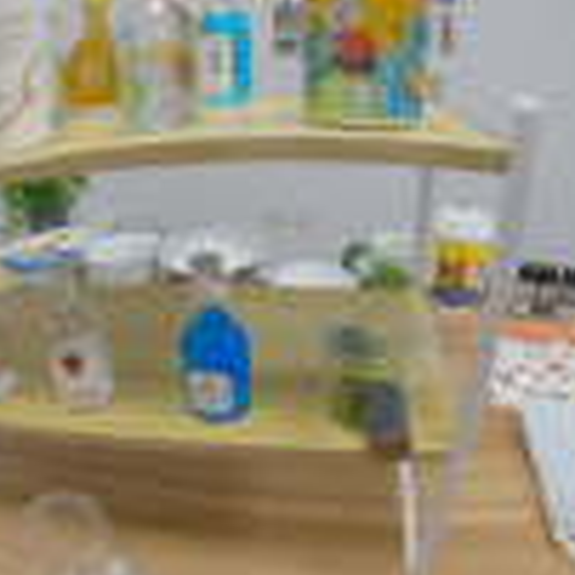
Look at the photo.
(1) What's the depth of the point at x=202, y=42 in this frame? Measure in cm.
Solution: About 28.5 cm.
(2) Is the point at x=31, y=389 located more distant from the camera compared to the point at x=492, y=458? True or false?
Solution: False.
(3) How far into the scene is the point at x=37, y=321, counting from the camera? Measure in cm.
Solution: About 41.0 cm.
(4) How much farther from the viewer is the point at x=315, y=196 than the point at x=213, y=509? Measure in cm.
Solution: About 168.4 cm.
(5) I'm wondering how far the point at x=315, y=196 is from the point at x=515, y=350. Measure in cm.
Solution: About 155.1 cm.
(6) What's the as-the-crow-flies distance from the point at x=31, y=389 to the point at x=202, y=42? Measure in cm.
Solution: About 26.4 cm.
